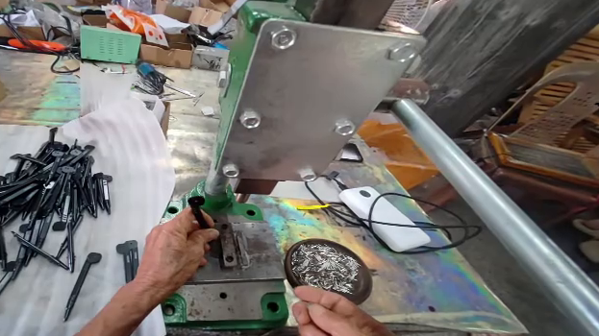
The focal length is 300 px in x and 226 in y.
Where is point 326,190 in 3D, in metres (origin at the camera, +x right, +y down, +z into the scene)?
(0.044, 0.056, 0.606)

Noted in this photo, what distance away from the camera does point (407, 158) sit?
5.521 ft

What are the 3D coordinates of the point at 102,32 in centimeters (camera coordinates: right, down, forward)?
(-51.6, -48.7, 70.5)

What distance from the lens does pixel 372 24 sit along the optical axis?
14.4 centimetres

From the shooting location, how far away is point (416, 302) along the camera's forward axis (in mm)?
477

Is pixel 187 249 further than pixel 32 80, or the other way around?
pixel 32 80

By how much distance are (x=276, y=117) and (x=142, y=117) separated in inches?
15.71

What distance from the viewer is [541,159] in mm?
1449

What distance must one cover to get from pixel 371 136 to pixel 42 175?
1449mm

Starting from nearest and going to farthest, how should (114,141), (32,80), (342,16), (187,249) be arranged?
(342,16) < (187,249) < (114,141) < (32,80)

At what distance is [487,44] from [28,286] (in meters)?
1.722

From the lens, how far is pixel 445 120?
1737 millimetres

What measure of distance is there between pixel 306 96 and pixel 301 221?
0.391 meters

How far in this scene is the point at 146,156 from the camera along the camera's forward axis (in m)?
0.472

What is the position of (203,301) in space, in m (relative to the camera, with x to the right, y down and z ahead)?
(-0.104, 0.196, 0.316)

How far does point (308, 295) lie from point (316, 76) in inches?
9.99

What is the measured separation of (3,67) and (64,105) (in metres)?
0.322

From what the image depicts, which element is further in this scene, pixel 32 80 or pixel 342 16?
pixel 32 80

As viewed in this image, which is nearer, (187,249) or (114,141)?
(187,249)

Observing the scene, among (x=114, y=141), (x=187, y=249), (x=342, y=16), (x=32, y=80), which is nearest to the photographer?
(x=342, y=16)

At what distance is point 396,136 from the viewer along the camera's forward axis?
160.7 centimetres

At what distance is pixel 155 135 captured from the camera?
47.3cm

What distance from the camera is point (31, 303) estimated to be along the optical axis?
262mm
